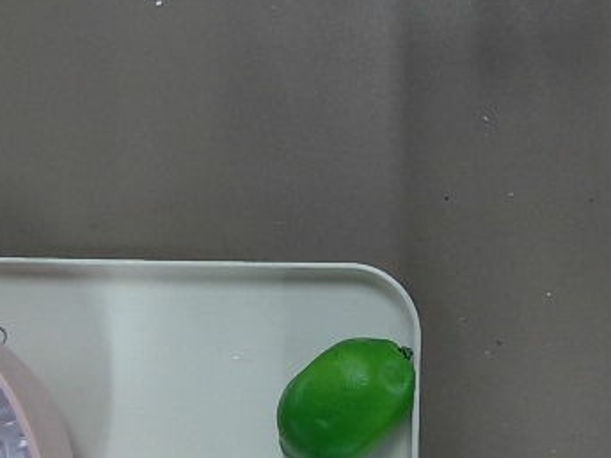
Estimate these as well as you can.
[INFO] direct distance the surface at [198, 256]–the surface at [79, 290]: 0.065 metres
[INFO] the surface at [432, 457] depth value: 0.395 metres
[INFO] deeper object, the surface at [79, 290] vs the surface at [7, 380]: the surface at [79, 290]
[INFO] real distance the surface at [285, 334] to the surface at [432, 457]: 0.094 metres
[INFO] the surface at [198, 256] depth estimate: 0.425 metres
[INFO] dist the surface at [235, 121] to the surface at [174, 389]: 0.141 metres
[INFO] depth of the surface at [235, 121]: 0.429 metres
